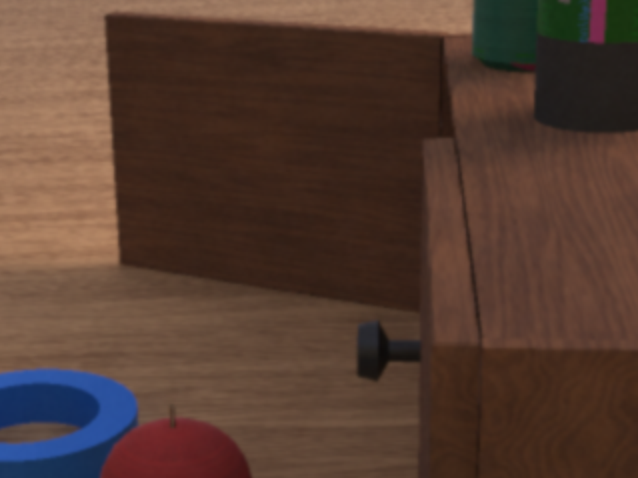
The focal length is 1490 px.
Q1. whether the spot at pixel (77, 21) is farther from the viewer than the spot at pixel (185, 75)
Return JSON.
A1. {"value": true}

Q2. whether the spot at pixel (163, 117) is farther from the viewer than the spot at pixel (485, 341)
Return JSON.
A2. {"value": true}

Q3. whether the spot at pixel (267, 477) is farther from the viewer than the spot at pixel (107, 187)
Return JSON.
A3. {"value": false}

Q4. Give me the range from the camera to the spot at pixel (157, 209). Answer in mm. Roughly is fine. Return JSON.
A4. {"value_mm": 1034}

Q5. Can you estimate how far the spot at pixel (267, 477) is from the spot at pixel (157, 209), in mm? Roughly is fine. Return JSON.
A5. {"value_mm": 328}

